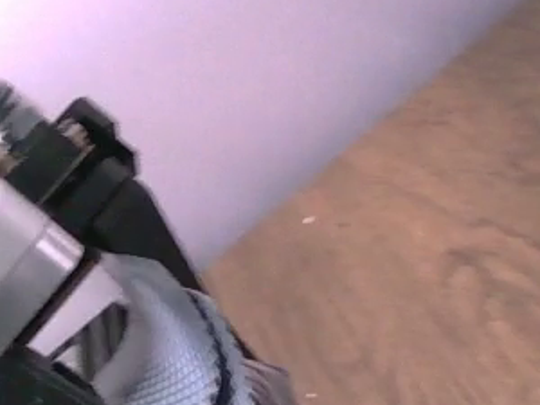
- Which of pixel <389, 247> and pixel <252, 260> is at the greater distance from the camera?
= pixel <252, 260>
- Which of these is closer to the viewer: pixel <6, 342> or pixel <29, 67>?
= pixel <6, 342>
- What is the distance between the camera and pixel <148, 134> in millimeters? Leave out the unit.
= 714
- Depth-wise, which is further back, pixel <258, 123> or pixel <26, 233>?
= pixel <258, 123>
